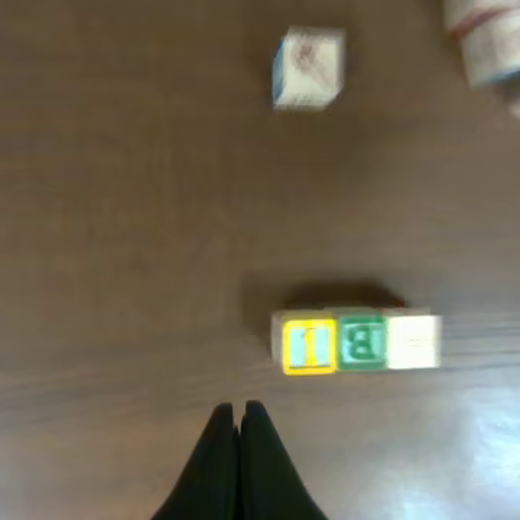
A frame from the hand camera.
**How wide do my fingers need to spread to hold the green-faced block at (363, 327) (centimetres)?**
2.7cm

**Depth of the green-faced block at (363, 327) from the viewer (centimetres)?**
25.7cm

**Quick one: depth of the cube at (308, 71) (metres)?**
0.243m

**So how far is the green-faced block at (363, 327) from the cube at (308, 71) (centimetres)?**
13.9cm

